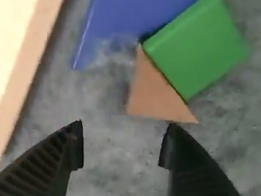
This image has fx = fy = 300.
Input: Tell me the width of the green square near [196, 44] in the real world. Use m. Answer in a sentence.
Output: The width of the green square near [196, 44] is 0.036 m.
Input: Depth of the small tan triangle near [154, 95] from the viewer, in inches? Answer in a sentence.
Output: Measured from the camera, the small tan triangle near [154, 95] is 5.4 in away.
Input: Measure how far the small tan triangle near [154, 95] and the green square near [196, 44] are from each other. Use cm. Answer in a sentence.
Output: The green square near [196, 44] lies at a distance from the small tan triangle near [154, 95] of about 2.9 cm.
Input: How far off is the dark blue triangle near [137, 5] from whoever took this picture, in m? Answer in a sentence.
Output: Looking through the camera, the dark blue triangle near [137, 5] is about 0.126 m away.
